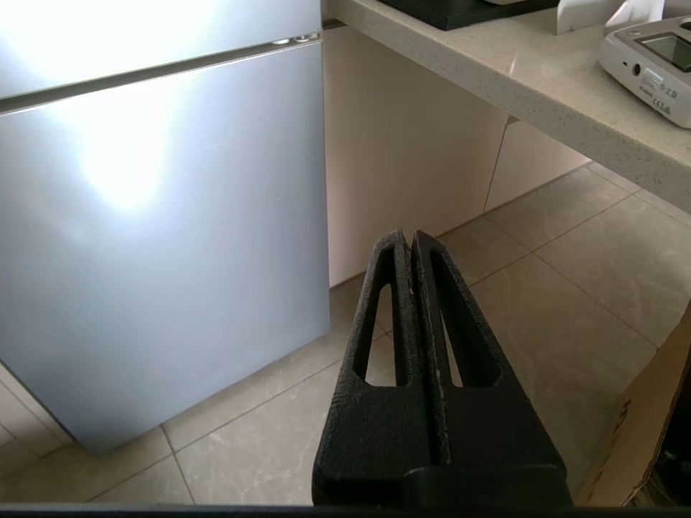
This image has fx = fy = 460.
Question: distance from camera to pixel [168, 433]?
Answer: Around 108.5 centimetres.

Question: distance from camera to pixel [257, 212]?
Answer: Around 86.2 centimetres.

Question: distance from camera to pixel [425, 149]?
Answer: Around 114.5 centimetres.

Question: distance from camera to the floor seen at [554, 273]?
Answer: Around 140.2 centimetres.

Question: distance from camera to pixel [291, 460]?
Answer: Around 103.8 centimetres.

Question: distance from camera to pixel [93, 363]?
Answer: Around 86.4 centimetres.

